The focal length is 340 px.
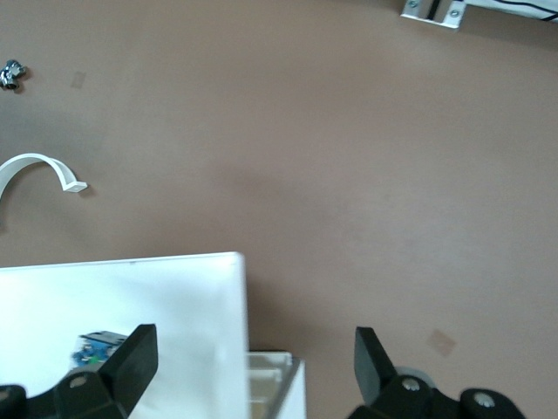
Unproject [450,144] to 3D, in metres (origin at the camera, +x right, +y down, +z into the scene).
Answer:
(0.232, -0.091, 0.460)

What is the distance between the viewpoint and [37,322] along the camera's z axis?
302 mm

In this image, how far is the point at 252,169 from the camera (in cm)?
50.4

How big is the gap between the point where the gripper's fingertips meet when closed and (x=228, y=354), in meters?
0.118

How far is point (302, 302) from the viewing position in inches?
18.30

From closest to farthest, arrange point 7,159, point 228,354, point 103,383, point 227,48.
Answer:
point 103,383 < point 228,354 < point 227,48 < point 7,159

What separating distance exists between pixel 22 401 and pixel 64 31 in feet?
2.296

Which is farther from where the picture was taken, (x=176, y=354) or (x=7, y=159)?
(x=7, y=159)

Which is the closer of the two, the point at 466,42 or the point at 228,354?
the point at 228,354

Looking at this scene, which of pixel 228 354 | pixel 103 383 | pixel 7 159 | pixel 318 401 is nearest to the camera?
pixel 103 383

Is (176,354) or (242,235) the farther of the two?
(242,235)

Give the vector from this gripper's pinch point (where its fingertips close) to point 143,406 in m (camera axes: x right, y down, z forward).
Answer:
(-0.103, 0.101, 0.111)

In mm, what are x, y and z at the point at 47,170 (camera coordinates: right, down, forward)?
(-397, -68, 568)

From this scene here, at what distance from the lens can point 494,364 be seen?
1.360 feet

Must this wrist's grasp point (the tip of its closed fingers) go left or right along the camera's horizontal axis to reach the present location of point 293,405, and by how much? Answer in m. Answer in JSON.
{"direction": "right", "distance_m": 0.024}

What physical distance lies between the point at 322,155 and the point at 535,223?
29.0 centimetres

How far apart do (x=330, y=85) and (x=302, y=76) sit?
4.4cm

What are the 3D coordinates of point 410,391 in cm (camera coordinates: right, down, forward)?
(3.9, 5.4, 10.1)

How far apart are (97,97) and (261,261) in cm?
39.9

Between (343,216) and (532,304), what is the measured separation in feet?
0.845

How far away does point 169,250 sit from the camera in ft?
1.671

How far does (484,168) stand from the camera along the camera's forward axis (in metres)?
0.448

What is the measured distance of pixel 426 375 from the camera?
426mm

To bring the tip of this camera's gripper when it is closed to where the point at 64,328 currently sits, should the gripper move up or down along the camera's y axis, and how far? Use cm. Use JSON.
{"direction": "down", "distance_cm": 4.4}

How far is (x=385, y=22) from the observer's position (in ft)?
1.639

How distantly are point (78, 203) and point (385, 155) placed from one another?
488 mm

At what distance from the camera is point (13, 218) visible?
566 millimetres
